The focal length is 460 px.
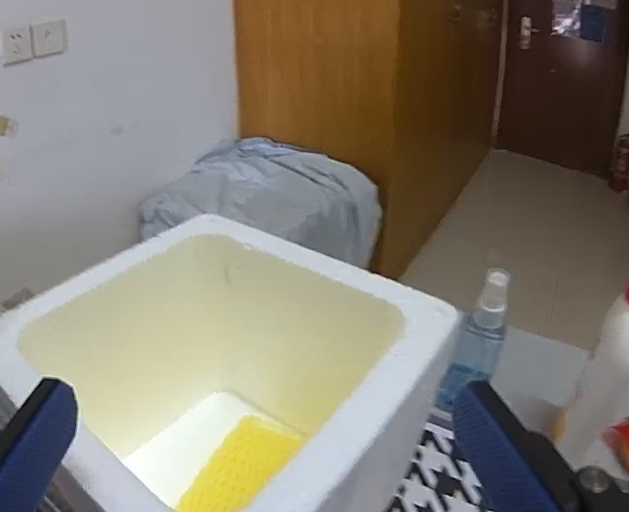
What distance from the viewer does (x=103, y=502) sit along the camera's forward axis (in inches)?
4.60

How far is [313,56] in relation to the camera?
1.33m

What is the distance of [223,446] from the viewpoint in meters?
0.29

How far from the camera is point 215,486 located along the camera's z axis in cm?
26.0

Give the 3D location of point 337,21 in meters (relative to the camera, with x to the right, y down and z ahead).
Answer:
(0.083, -0.697, 1.233)

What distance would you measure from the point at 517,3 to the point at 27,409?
3.80m

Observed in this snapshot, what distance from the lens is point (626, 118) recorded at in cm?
280.6

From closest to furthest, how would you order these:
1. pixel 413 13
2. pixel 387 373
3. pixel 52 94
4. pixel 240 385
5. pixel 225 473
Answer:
pixel 387 373
pixel 225 473
pixel 240 385
pixel 52 94
pixel 413 13

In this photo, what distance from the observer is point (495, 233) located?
2.24 metres

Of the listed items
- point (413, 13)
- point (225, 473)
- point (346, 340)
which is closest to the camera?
point (346, 340)

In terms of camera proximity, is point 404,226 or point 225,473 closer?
point 225,473

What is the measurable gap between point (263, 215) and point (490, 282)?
92.1 centimetres

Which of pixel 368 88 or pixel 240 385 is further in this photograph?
pixel 368 88

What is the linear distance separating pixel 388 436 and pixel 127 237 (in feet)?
4.17

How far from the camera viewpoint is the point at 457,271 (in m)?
1.94

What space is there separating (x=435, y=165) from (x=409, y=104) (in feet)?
1.80

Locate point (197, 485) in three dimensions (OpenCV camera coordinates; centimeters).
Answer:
(-7.3, 15.0, 26.1)

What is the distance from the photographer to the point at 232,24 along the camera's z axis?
1.39 metres

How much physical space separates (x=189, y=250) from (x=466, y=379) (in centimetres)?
23.2

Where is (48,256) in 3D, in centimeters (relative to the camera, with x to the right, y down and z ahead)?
(-69.7, 0.2, 105.0)

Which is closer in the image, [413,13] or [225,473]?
[225,473]

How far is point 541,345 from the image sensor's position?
1.386 ft

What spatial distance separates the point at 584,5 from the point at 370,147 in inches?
107.46
